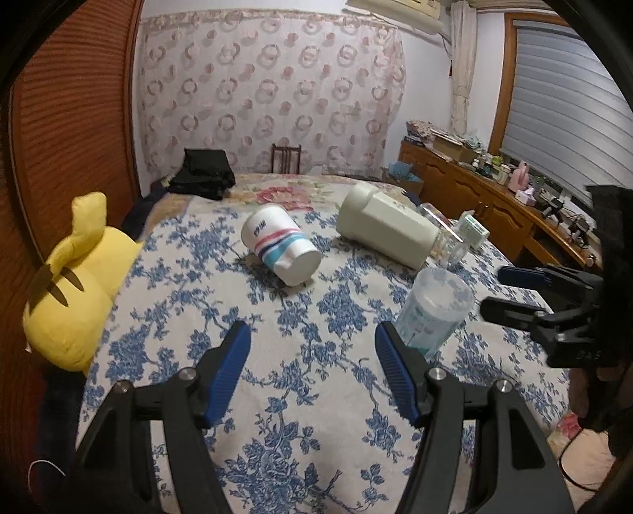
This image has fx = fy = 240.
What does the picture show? A robot gripper with blue pads faces a table in a home, where a paper cup and several plastic containers lie or stand on a floral cloth, with a yellow plush toy to the left.
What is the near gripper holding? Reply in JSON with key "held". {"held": null}
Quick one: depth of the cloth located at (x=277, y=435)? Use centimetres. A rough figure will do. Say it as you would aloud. Fifteen centimetres.
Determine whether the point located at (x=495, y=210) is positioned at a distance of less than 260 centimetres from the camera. Yes.
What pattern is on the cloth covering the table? Blue flowers on white
